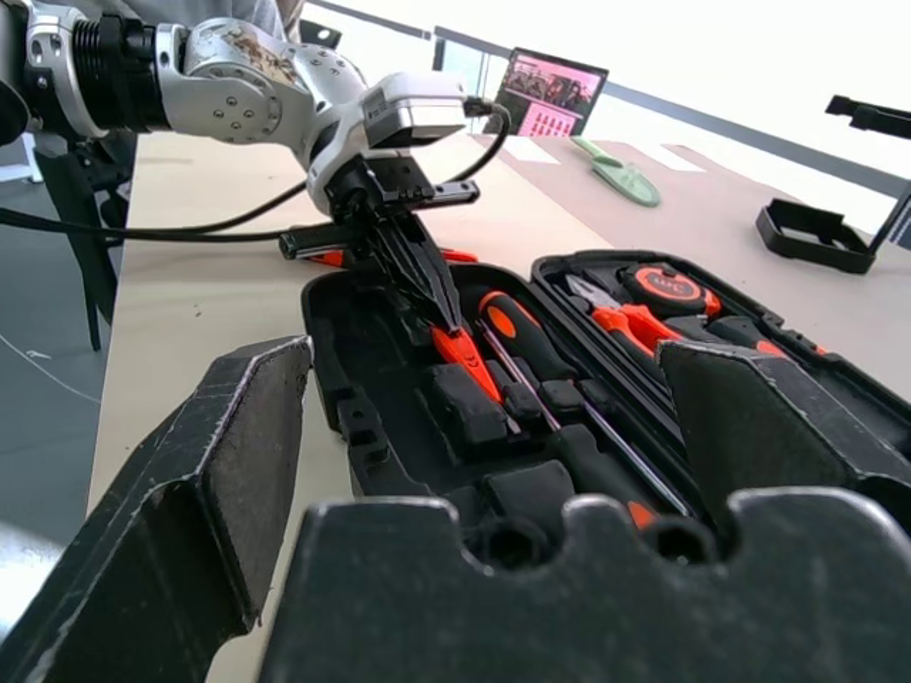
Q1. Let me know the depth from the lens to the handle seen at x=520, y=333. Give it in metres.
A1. About 0.307 metres

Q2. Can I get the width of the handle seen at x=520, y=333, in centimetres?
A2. About 2.3 centimetres

